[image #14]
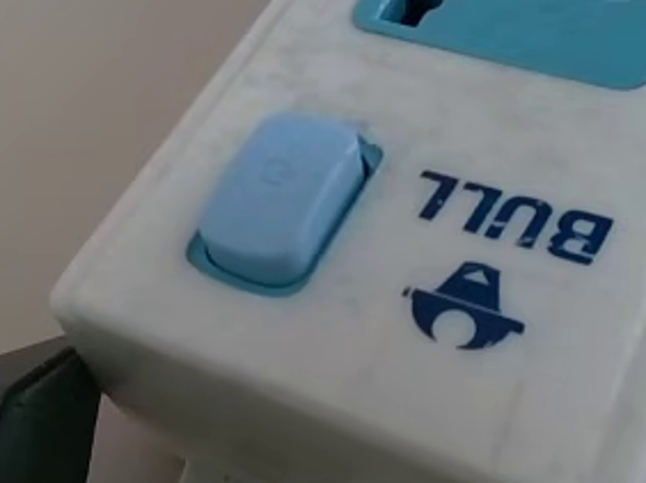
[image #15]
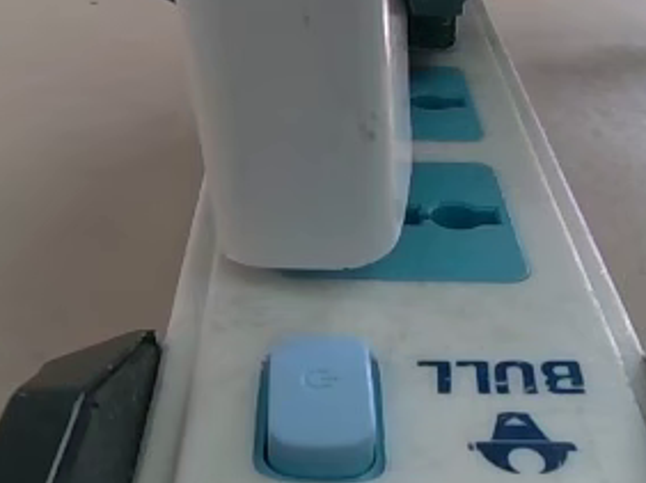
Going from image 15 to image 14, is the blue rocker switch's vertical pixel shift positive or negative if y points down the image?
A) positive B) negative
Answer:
B
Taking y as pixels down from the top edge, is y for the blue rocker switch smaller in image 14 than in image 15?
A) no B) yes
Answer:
B
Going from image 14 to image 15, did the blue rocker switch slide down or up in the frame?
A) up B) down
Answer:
B
